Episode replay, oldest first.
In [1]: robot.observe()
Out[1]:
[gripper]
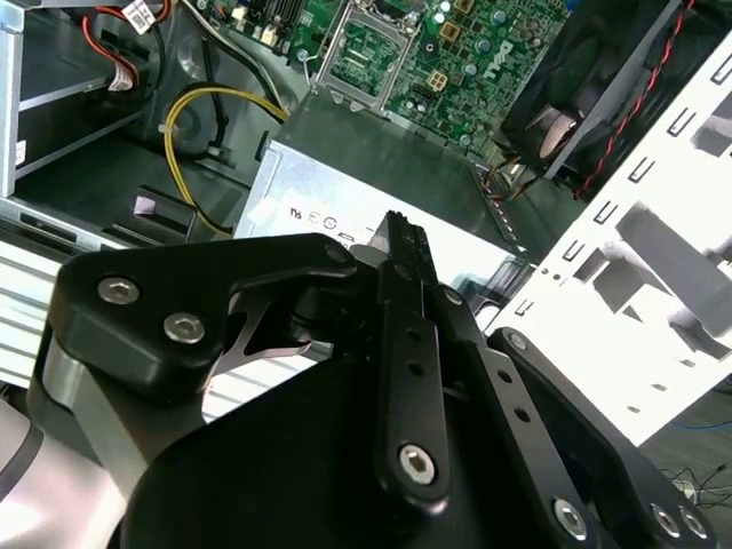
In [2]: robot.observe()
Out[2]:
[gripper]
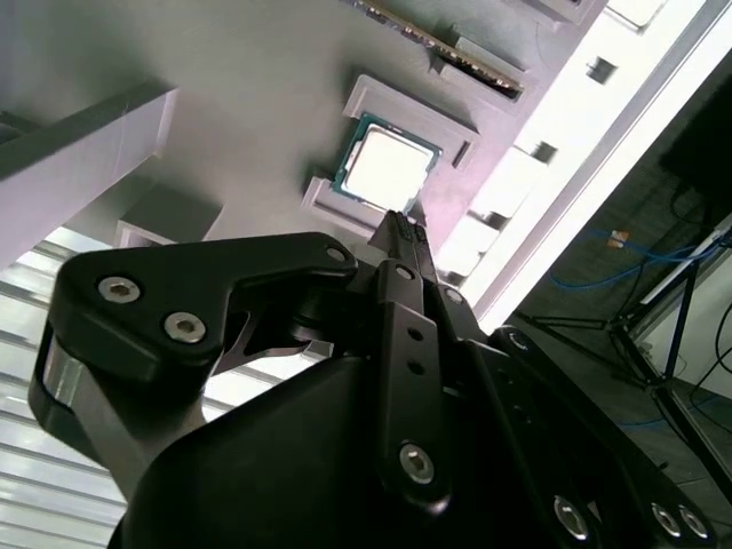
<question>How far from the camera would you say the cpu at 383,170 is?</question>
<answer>19.6 centimetres</answer>
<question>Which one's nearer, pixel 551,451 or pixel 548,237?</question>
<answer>pixel 551,451</answer>
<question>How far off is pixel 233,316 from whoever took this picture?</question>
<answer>9.6 centimetres</answer>
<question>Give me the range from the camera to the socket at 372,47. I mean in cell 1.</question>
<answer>30.9 centimetres</answer>
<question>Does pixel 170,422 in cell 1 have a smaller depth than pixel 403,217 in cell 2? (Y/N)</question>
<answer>Y</answer>
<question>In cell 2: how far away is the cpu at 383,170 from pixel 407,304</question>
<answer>10.1 centimetres</answer>
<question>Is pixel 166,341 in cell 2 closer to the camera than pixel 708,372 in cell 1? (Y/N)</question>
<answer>Y</answer>
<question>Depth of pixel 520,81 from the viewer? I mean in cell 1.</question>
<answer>31.7 centimetres</answer>
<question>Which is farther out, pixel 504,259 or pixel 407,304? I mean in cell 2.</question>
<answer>pixel 504,259</answer>
